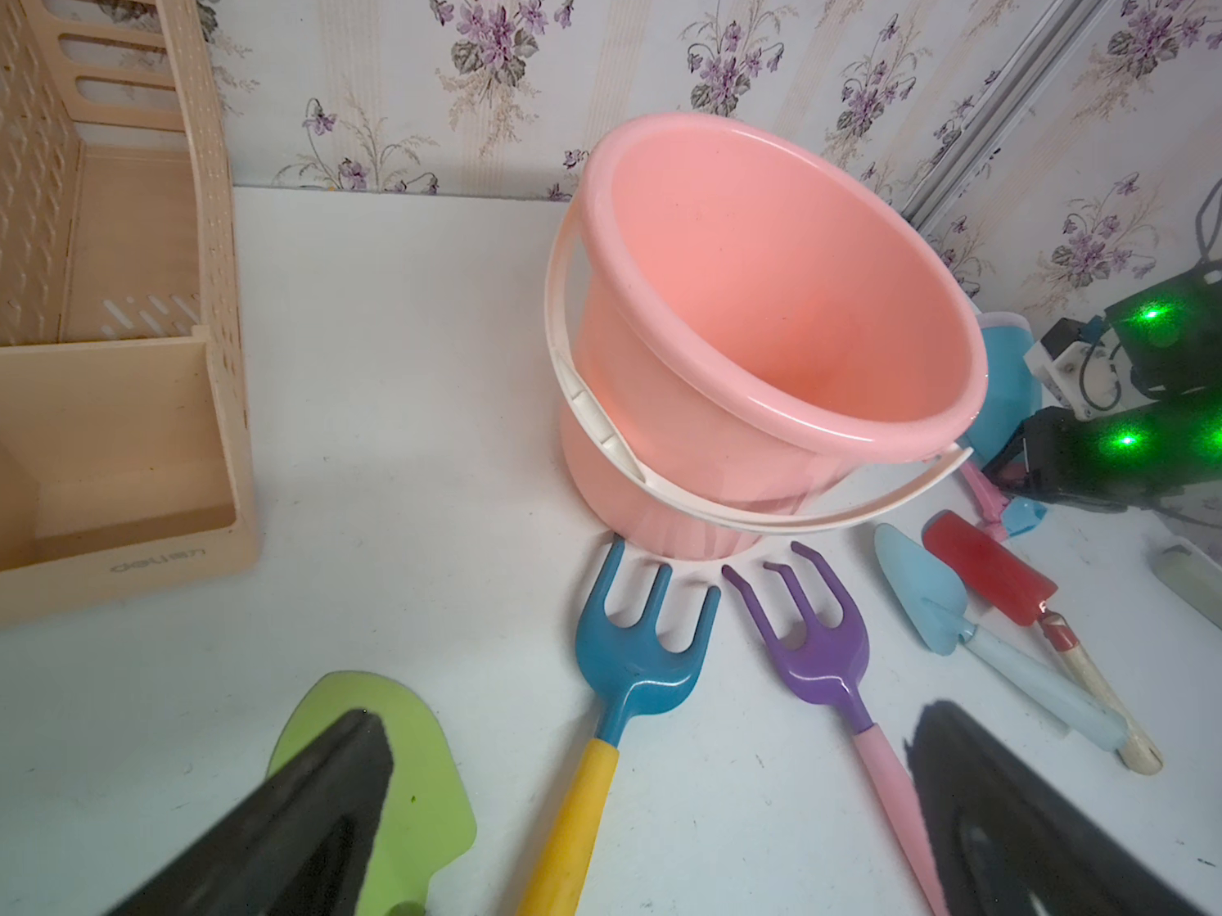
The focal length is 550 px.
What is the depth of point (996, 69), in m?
0.708
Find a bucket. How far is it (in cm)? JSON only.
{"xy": [863, 375], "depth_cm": 34.2}
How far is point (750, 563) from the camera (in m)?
0.380
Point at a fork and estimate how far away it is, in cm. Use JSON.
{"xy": [824, 668], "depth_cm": 33.5}
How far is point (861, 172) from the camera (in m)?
0.745
